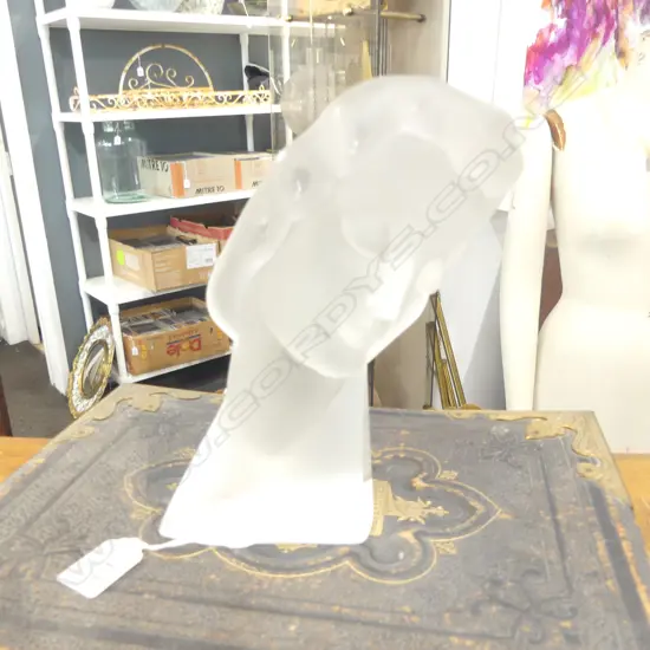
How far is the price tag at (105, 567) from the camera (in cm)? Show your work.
Opposite edges: (72, 590), (140, 539)
Actual size ~ 4.2 cm
Size in the image = sqrt((140 - 72)**2 + (590 - 539)**2) = 85 px
Focal length ~ 750 px
Depth = focal length * actual size / size in the image = 750 * 4.2 / 85 = 37.1 cm
